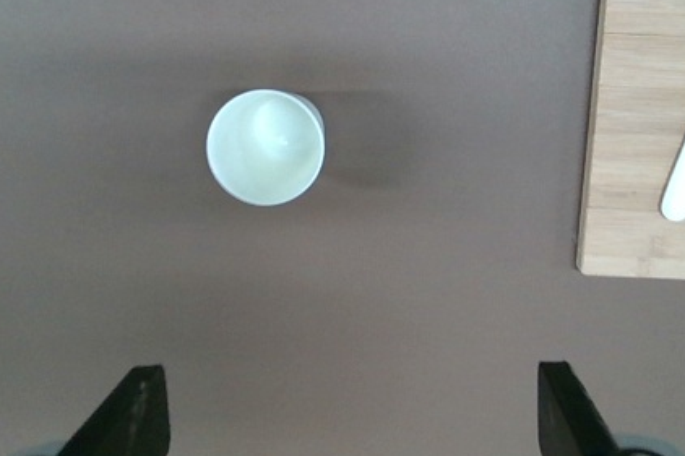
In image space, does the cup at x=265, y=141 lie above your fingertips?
Yes.

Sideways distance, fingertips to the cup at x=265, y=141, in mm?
Something like 85 millimeters to the left.

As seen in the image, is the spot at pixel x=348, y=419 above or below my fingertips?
The spot at pixel x=348, y=419 appears below the fingertips in the image.

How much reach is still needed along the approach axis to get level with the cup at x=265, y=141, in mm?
Roughly 329 millimeters.

